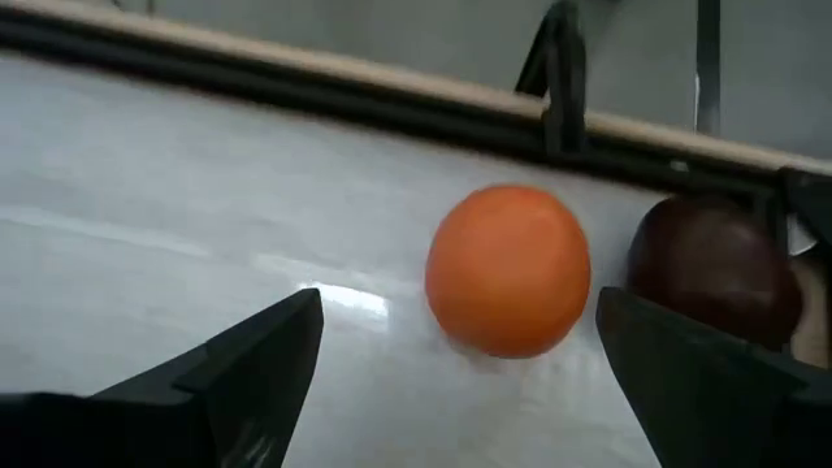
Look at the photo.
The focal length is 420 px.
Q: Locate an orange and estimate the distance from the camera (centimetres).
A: [507, 269], 17.4 centimetres
